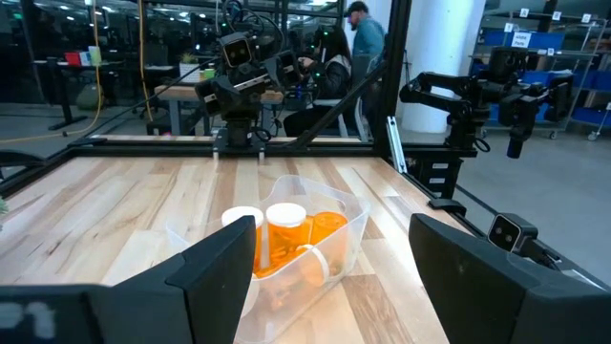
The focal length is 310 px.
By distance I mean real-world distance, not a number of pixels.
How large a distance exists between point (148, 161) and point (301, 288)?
56.2cm

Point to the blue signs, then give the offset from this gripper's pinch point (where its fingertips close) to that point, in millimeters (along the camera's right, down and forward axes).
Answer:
(524, 38), offset (2587, -1658, 3554)

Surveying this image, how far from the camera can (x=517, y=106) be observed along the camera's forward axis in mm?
670

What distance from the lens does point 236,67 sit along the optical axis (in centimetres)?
55.0

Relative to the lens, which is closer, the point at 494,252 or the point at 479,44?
the point at 494,252

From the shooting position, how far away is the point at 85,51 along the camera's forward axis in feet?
11.685

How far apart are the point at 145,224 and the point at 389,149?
0.589m

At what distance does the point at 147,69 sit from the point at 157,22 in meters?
0.799

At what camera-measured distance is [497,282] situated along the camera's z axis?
63mm

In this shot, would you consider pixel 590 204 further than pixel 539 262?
Yes

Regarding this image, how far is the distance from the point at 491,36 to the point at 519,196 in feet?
7.391

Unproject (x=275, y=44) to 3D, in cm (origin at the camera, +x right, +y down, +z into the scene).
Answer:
(-6.5, -26.2, 61.7)

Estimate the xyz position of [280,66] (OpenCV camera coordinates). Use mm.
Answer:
(-49, -193, 547)

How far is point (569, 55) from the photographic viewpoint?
3.868m

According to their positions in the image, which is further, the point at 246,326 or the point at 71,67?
the point at 71,67

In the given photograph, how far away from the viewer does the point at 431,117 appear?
3658 millimetres

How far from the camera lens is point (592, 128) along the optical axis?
4.344 metres

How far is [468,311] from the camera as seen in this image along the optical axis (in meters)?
0.073
